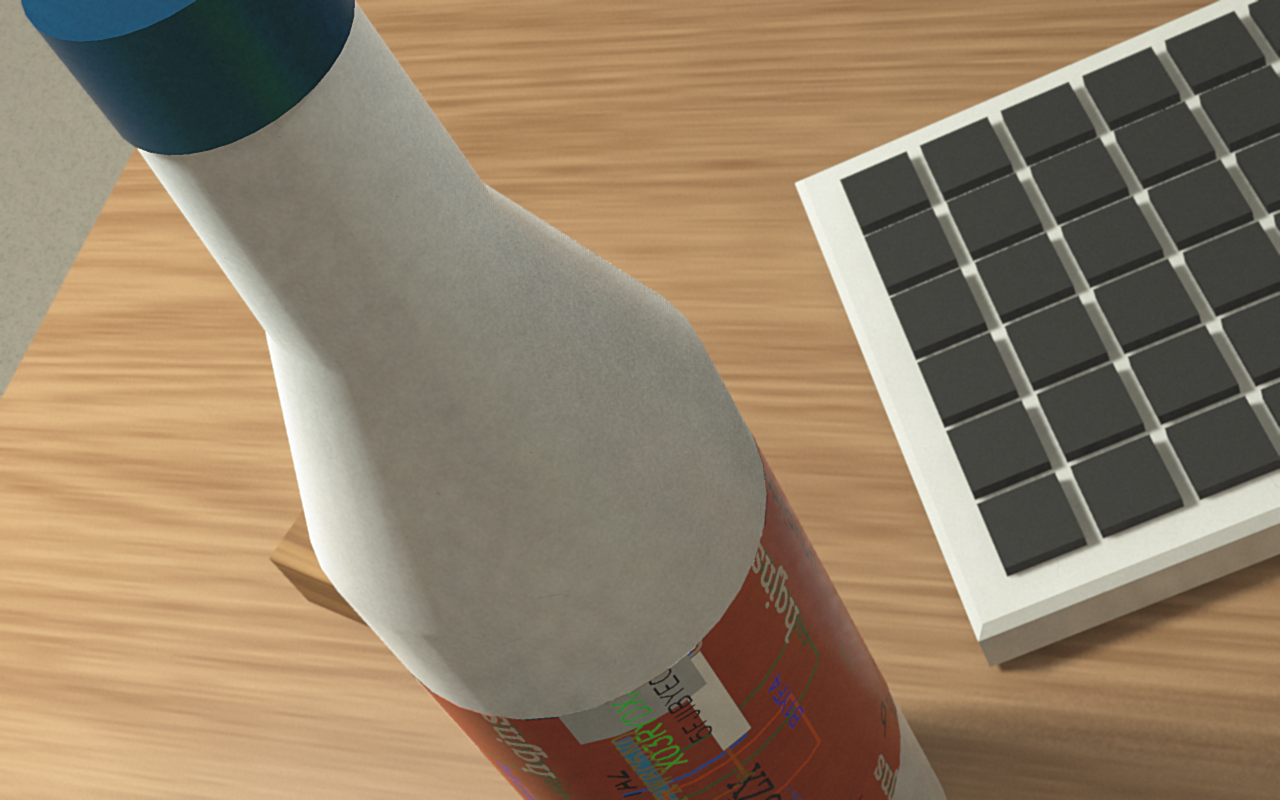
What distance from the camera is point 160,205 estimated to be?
564mm

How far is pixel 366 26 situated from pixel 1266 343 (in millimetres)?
226

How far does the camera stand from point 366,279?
23.1 centimetres

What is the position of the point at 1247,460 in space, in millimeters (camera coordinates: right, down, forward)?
(112, 11, 378)

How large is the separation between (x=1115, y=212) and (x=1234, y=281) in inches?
1.25

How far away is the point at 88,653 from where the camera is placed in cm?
47.5

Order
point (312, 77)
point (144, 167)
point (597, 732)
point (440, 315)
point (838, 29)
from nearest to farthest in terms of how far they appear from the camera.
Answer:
point (312, 77) → point (440, 315) → point (597, 732) → point (838, 29) → point (144, 167)

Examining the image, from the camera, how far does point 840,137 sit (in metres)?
0.488

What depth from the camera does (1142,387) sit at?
0.398 metres

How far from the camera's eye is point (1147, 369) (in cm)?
39.8

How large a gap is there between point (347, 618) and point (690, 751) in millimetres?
178

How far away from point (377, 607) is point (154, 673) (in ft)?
0.702

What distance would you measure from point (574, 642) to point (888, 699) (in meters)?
0.093

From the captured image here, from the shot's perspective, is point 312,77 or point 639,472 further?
point 639,472

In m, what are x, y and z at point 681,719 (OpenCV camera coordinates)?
(0.006, 0.044, 0.286)

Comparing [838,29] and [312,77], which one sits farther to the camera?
[838,29]

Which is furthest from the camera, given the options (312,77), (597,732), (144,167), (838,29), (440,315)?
(144,167)

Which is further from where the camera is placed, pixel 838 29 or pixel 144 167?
pixel 144 167

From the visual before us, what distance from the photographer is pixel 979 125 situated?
45.1 cm

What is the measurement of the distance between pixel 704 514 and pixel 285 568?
19.8 cm

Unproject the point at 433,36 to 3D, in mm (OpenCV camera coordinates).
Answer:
(-57, -100, 565)

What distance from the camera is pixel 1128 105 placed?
1.440ft

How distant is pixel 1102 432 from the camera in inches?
15.47
